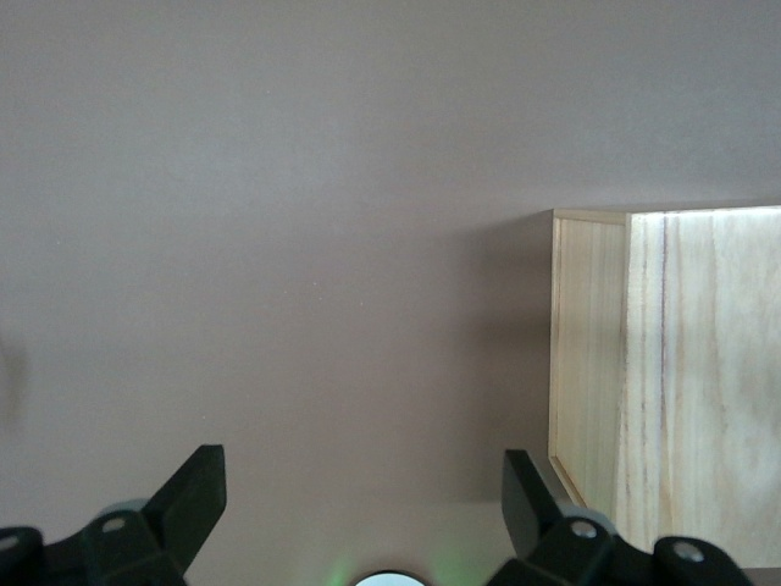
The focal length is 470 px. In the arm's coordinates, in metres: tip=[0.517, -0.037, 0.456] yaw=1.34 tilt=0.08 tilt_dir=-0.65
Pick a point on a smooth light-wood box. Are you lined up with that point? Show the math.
Smooth light-wood box: pixel (665, 336)
Where the gripper would land: (397, 290)
Error right in the image ≈ 0.238 m
Error up in the image ≈ -0.014 m
Image right, in the arm's axes = (cos(yaw), sin(yaw)) = (cos(1.34), sin(1.34)) = (0.229, 0.973)
Image up, in the arm's axes = (-sin(yaw), cos(yaw)) = (-0.973, 0.229)
Move = error right * image right + error up * image up = 0.238 * (0.229, 0.973) + (-0.014) * (-0.973, 0.229) = (0.068, 0.228) m
New position = tip + move = (0.517, -0.037) + (0.068, 0.228) = (0.585, 0.191) m
Length of the move = sqrt(0.068^2 + 0.228^2) = 0.238 m
Lined up (within 0.02 m)? 0.238 >= 0.02, so no
